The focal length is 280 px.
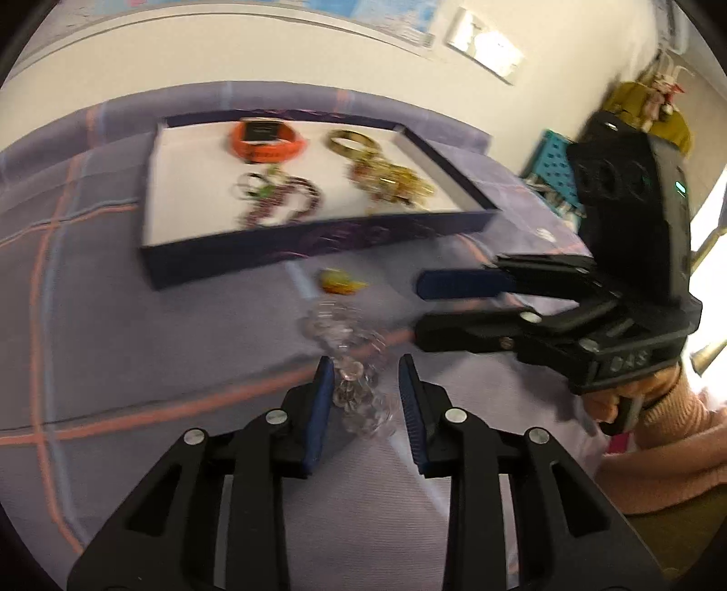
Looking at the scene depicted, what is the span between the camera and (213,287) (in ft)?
0.437

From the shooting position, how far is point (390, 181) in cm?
23.9

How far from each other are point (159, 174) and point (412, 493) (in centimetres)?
27.2

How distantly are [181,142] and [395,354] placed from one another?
26.5 centimetres

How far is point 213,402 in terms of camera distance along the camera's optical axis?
10.0 centimetres

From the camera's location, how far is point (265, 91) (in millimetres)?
264

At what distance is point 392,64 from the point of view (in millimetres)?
328

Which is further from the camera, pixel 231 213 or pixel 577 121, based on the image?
pixel 577 121

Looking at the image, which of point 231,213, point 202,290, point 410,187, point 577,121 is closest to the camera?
point 202,290

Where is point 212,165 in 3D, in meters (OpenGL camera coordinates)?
(-0.128, 0.106, -0.190)

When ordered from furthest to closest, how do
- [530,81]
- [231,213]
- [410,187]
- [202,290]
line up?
[530,81] > [410,187] > [231,213] > [202,290]

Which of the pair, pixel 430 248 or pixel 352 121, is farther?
pixel 352 121

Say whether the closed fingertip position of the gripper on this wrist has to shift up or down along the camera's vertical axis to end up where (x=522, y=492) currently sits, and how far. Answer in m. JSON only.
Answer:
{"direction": "down", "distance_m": 0.020}

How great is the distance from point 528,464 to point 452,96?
0.586m

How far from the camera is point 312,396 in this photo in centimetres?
8.9

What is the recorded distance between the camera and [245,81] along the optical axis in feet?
0.813

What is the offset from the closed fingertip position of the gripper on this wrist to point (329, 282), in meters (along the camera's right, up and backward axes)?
(-0.020, 0.041, -0.025)

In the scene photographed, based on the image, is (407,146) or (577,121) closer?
(407,146)

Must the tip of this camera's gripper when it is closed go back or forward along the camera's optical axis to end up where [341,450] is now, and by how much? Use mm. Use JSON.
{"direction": "back", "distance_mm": 23}

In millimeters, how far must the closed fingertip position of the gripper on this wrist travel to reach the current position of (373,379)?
10

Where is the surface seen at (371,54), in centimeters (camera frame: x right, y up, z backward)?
(0.8, 35.1, -30.0)

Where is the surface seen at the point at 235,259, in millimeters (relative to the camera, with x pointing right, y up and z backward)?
(-68, 18, -133)

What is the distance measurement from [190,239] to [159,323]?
0.147ft

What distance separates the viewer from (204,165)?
7.34 inches

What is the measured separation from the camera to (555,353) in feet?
0.281

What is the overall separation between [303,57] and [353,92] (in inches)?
3.77

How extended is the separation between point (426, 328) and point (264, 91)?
1.115ft
